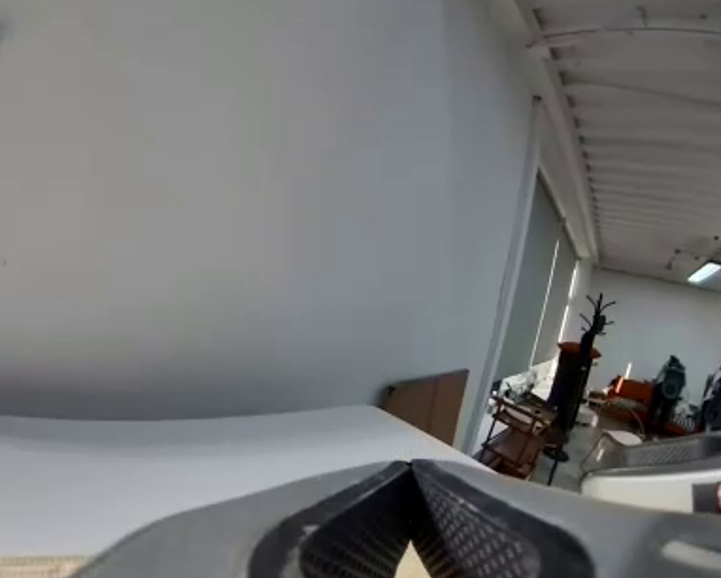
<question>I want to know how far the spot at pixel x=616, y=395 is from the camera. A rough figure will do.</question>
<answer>around 334 centimeters</answer>
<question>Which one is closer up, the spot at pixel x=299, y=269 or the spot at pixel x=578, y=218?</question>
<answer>the spot at pixel x=299, y=269</answer>
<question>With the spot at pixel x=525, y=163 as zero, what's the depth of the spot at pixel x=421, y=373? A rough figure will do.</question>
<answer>around -44 centimeters</answer>
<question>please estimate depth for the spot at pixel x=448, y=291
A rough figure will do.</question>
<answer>around 105 centimeters</answer>
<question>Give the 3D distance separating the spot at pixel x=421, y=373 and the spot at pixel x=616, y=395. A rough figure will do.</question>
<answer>around 480 centimeters</answer>
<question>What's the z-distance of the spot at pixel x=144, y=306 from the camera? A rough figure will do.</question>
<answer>around 44 centimeters</answer>
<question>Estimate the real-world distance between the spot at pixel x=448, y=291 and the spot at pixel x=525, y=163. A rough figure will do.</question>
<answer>around 105 centimeters</answer>
